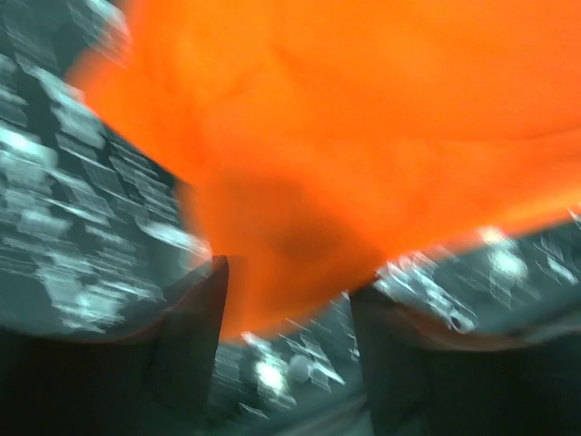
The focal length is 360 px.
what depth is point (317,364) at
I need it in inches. That's 12.3 in.
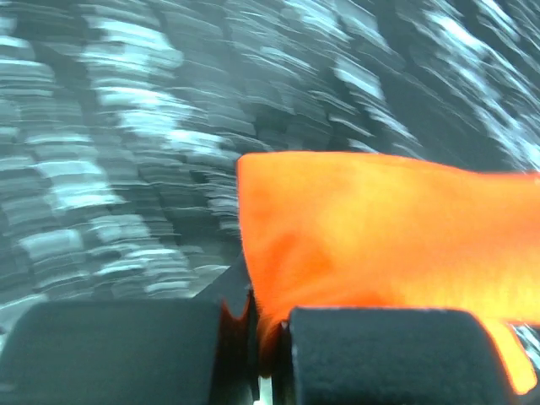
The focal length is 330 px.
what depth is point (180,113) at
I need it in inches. That's 13.8 in.
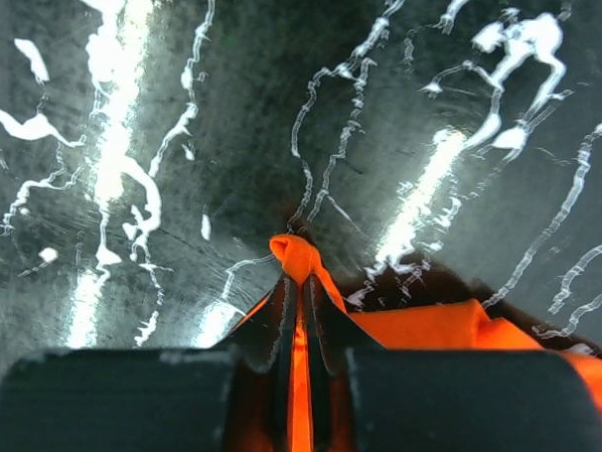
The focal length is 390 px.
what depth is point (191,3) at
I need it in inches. That's 4.1 in.
